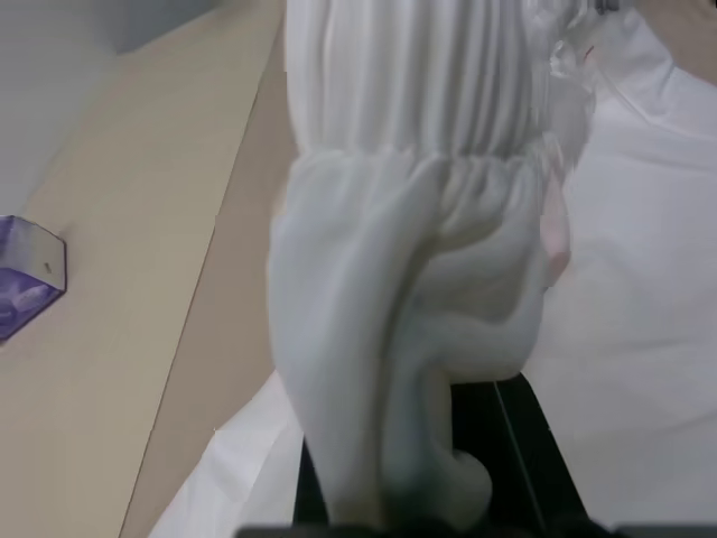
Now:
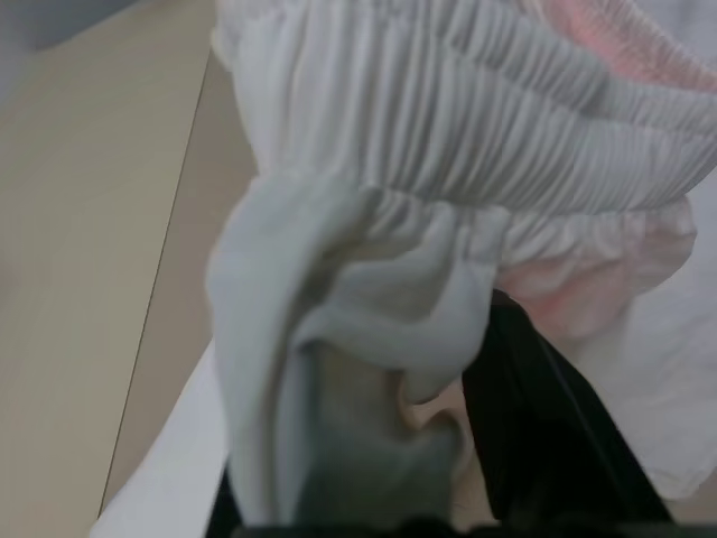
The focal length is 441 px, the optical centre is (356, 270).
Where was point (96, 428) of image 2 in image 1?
[152, 375]
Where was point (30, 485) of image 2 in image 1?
[98, 416]
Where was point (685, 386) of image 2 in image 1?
[637, 367]
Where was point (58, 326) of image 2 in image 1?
[126, 291]
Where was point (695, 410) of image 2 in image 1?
[643, 388]
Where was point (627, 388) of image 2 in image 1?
[590, 366]
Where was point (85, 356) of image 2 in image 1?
[147, 317]
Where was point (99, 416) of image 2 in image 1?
[155, 366]
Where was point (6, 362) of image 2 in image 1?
[82, 318]
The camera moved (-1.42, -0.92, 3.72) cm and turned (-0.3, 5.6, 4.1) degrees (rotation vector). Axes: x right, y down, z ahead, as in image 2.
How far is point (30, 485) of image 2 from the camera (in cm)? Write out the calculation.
Same point in image 1: (98, 416)
Lens distortion: small
Without the rotation = (98, 416) rotated by (0.3, -5.6, -4.1) degrees = (49, 444)
Parallax in y = 444 - 485 = -41 px
Pixels from centre = 444 - 270 = 174 px
Depth = (focal length * move down - pixels from centre * move ahead) / parallax = (441 * (-0.92) - 174 * 3.72) / (-41) = (-405.72 - 647.28) / (-41) = -1053 / (-41) = 25.7 cm
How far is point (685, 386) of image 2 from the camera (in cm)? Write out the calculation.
Same point in image 1: (637, 367)
Lens distortion: too large to triangulate
Depth ≈ 14.8 cm
